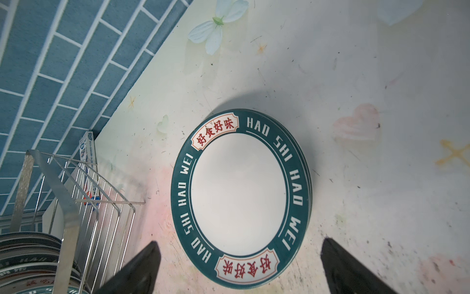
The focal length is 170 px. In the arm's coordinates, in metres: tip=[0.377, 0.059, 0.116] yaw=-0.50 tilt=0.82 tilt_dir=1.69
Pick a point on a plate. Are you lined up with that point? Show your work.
Plate: at (242, 185)
Where the gripper would land if it went straight down: (282, 220)
Error right in the image ≈ -0.054 m
Error up in the image ≈ 0.033 m
Image right, in the arm's axes = (cos(yaw), sin(yaw)) = (cos(-0.50), sin(-0.50)) = (0.878, -0.479)
Image up, in the arm's axes = (-sin(yaw), cos(yaw)) = (0.479, 0.878)
Move = error right × image right + error up × image up = -0.054 × (0.878, -0.479) + 0.033 × (0.479, 0.878) = (-0.032, 0.055) m
Target = tip + move = (0.377, 0.059) + (-0.032, 0.055) = (0.345, 0.114) m
Length of the move = √((-0.032)² + 0.055²) = 0.064 m
Lined up (within 0.02 m)? 0.064 ≥ 0.02, so no
